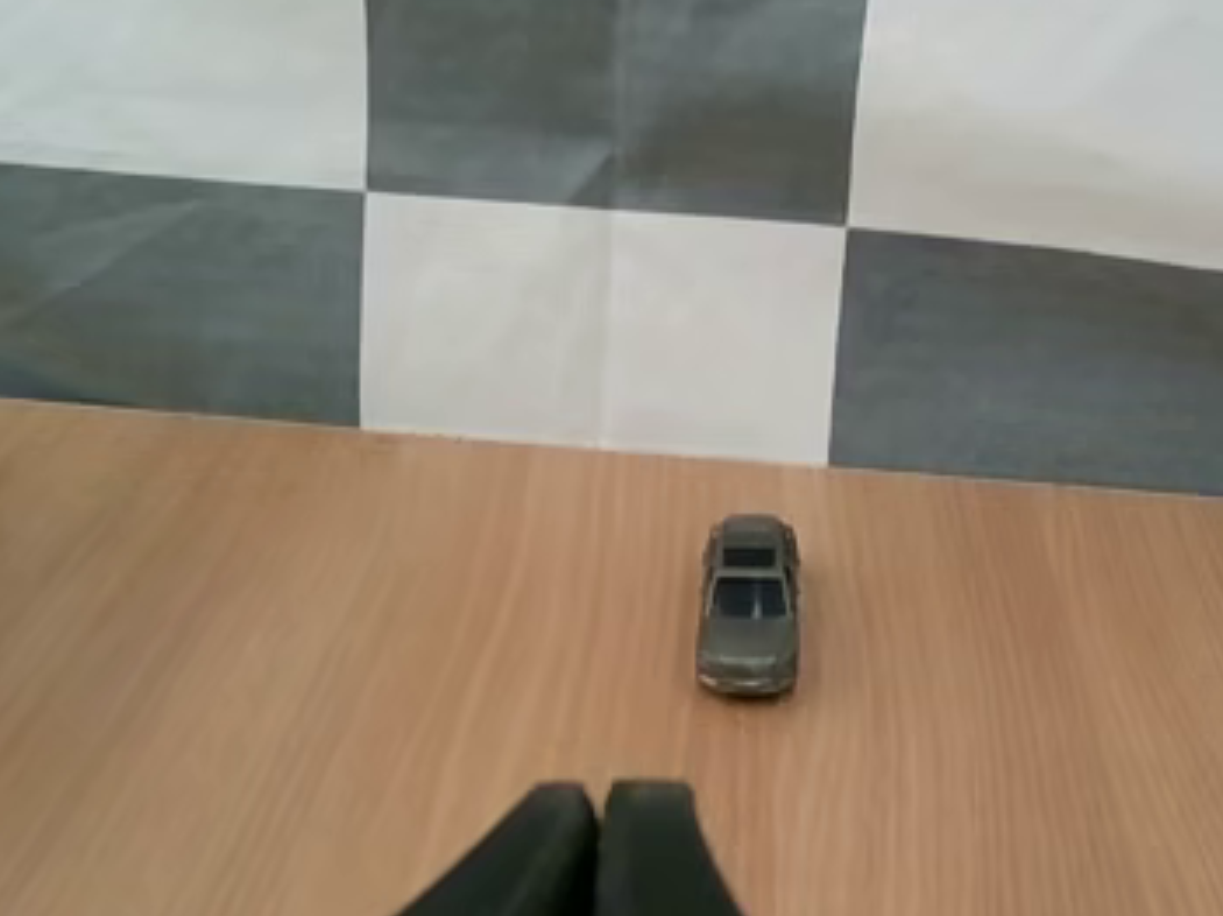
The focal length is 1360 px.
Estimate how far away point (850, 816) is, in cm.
31.9
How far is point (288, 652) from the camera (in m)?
0.35
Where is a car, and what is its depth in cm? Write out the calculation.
Position in the image: (746, 613)
Edges: (700, 606), (798, 606)
Size in the image = 798 - 700 = 98 px
Real size ≈ 2.6 cm
Depth = focal length · real size / size in the image = 1360 · 2.6 / 98 = 36.1 cm
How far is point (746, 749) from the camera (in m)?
0.34
